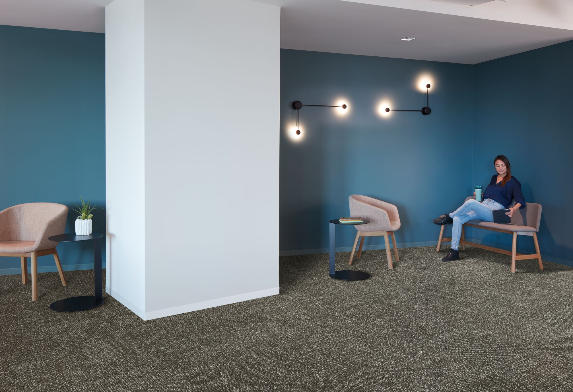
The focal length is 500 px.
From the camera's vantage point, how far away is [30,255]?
460 cm

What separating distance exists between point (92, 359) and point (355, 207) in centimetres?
350

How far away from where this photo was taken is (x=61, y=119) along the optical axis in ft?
18.2

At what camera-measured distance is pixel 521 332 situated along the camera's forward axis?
3631mm

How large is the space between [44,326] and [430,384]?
2821 millimetres

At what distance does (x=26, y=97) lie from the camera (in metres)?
5.44

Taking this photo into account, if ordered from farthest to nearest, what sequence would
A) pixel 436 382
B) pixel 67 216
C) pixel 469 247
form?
pixel 469 247 > pixel 67 216 > pixel 436 382

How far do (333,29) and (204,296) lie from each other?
3.12 metres

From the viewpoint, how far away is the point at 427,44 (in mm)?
6089

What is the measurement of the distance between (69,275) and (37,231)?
612mm

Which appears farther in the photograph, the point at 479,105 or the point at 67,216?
the point at 479,105

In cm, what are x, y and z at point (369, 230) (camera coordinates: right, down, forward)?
(97, 40, 582)

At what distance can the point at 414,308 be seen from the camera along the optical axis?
166 inches

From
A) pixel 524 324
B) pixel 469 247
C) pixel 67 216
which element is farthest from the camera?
pixel 469 247

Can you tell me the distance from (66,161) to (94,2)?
1.90 m

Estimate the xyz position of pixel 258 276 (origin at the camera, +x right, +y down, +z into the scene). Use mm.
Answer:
(-250, 729, 4559)

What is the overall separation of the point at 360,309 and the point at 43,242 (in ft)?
9.32

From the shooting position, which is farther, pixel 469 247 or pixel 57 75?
pixel 469 247

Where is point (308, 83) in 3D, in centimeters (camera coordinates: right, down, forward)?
(30, -148, 655)

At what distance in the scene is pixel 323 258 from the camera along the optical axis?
635 centimetres

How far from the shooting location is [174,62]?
3.99 meters

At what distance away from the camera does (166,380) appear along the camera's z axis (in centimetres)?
292

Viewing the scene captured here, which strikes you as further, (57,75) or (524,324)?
(57,75)
